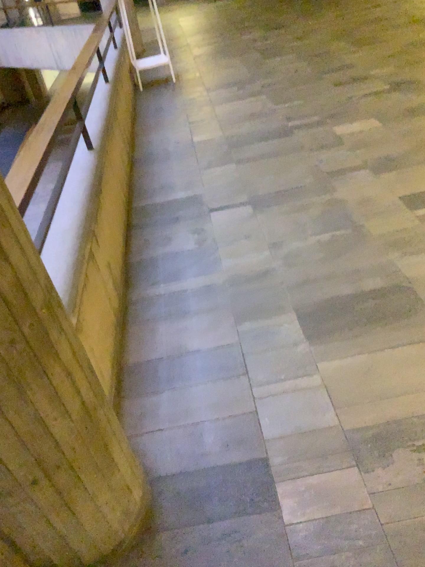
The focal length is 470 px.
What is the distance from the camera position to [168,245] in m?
3.11

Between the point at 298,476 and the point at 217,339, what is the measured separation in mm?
816

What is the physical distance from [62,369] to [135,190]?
2816mm

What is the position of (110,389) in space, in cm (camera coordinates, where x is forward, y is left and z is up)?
(206, 44, -49)

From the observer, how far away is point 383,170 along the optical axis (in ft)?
11.4

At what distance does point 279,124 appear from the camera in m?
4.61

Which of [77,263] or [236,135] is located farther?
[236,135]

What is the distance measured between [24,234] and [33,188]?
0.87 m

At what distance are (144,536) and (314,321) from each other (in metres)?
1.22

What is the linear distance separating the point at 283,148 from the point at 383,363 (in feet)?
8.44

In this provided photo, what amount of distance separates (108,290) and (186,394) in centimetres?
59

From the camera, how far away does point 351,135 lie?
411cm

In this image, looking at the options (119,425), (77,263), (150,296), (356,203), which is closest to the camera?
(119,425)

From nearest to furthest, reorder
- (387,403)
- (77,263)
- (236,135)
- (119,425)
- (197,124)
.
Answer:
1. (387,403)
2. (119,425)
3. (77,263)
4. (236,135)
5. (197,124)

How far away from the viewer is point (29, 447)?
3.79 ft

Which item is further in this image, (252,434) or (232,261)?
(232,261)

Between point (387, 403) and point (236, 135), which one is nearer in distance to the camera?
point (387, 403)

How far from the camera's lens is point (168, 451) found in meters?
1.85

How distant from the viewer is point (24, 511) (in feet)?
4.14

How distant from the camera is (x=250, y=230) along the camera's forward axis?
3.10m

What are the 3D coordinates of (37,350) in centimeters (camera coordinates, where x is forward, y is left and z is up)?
(111, 41, -17)

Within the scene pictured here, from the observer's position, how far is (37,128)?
7.73ft

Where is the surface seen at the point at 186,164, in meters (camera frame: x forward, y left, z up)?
(4.16, 0.23, 1.01)
